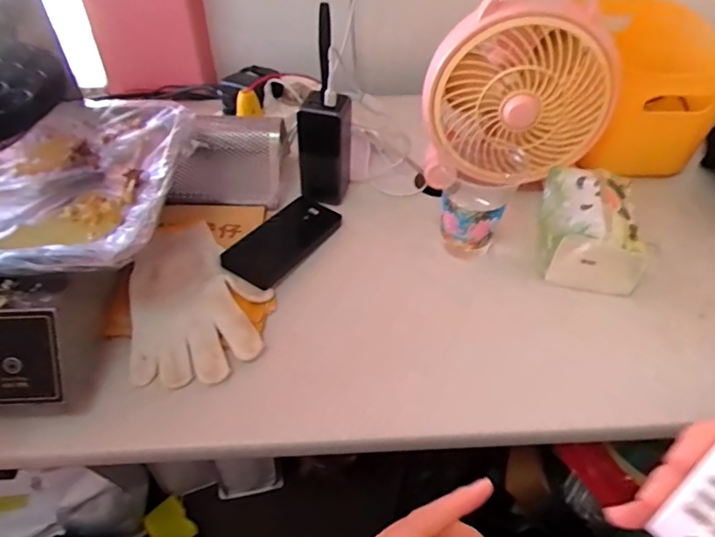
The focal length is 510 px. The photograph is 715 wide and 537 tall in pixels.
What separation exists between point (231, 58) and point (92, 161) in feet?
1.71

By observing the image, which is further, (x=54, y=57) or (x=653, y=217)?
(x=653, y=217)

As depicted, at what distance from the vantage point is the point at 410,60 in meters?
0.97

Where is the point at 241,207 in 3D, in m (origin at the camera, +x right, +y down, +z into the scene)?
(-0.146, -0.077, 0.634)

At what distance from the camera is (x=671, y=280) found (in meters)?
0.56

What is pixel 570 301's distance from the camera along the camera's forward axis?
0.57 meters

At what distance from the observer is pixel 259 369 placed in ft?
1.63

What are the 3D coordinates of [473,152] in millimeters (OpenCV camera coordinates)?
(140, -139, 620)

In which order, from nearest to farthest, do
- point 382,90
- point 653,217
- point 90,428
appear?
point 90,428, point 653,217, point 382,90

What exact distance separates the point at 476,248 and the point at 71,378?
0.42 metres

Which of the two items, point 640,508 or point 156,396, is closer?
point 640,508

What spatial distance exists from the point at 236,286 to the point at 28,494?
19.35 inches

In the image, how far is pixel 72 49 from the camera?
25.12 inches

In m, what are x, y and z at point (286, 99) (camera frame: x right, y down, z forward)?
(-0.105, -0.250, 0.749)

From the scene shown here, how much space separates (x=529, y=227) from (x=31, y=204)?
0.55m

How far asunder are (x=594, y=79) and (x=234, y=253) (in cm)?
43.2

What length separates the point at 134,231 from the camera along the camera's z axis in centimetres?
43.0

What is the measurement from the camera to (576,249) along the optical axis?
536 millimetres

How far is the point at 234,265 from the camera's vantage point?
1.786 ft

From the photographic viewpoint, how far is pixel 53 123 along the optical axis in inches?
21.47

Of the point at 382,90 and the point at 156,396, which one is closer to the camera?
the point at 156,396

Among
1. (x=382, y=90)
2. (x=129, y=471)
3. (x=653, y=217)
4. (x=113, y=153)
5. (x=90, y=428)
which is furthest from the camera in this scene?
(x=382, y=90)

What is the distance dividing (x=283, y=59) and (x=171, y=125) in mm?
614
